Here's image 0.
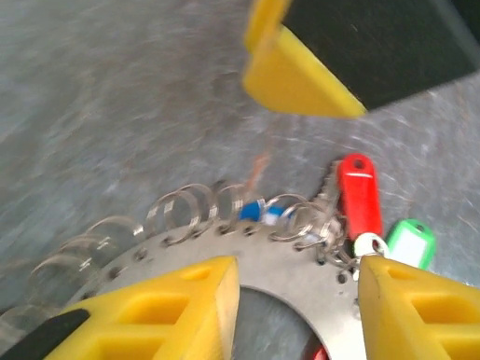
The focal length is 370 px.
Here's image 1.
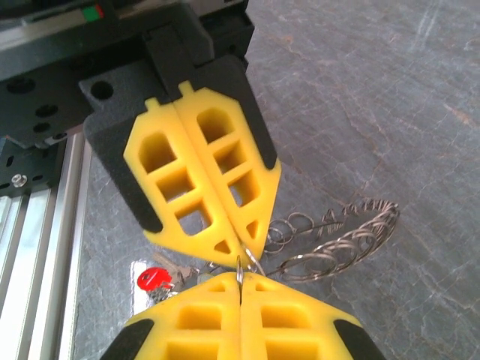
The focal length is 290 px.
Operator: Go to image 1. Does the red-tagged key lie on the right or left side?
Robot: left
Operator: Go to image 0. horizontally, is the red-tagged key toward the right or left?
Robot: right
